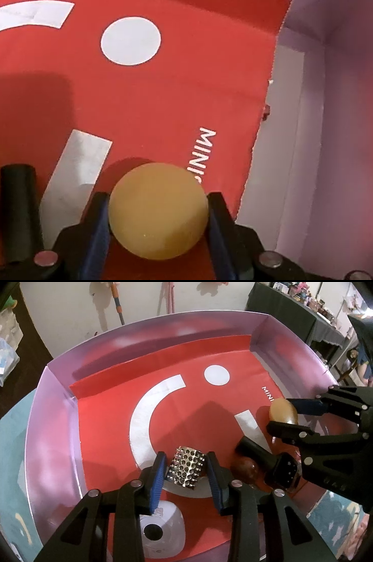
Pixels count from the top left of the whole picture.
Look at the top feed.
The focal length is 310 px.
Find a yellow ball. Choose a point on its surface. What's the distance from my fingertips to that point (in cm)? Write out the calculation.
Where the fingertips would meet: pixel (159, 208), depth ≈ 12.9 cm
Yellow ball: pixel (157, 210), depth ≈ 11.1 cm
Ahead = object depth - fingertip depth = 11.1 - 12.9 = -1.8 cm
Right of the fingertips ≈ -0.1 cm
Down from the fingertips ≈ -0.5 cm
Distance = √(ahead² + right² + down²) = √((-1.8)² + (-0.1)² + (-0.5)²) = 1.9 cm
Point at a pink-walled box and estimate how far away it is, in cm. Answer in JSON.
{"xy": [348, 55], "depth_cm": 13.6}
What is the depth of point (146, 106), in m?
0.148
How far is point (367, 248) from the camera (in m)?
0.081
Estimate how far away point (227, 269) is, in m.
0.079
